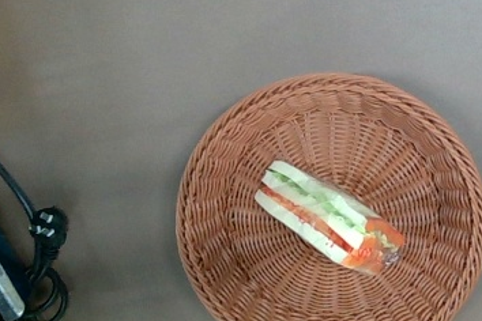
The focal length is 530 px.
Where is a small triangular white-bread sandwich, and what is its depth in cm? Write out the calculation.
Pixel: (330, 214)
Edges: (311, 246), (346, 194)
Size in pixels = sqrt((346 - 311)**2 + (246 - 194)**2) = 63 px
Actual size ~ 5.3 cm
Distance from the camera = focal length * actual size / size in pixels = 530 * 5.3 / 63 = 44.6 cm
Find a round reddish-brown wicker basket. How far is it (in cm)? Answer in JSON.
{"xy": [236, 286], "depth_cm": 54.5}
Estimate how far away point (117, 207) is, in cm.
55.9
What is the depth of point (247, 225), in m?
0.54
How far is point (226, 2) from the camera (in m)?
0.51
